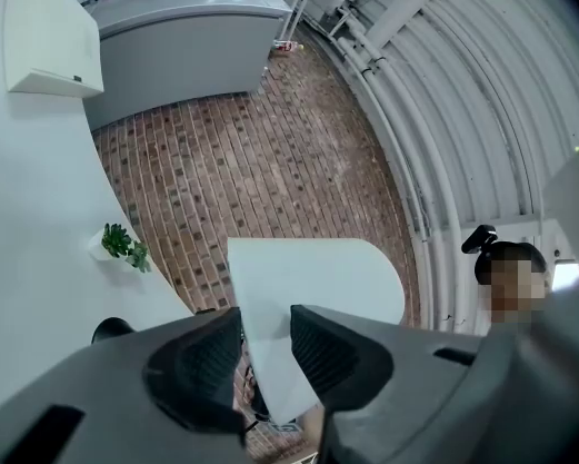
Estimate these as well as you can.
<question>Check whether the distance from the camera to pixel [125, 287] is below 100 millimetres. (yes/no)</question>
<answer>no</answer>
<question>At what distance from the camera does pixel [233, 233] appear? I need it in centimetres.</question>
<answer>86.9</answer>
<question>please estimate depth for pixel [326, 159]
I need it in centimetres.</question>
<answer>114.8</answer>
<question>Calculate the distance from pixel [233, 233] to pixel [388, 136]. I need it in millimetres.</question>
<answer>1726</answer>
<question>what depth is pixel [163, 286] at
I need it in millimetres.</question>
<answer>519</answer>
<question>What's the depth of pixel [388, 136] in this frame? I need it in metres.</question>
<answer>1.452</answer>
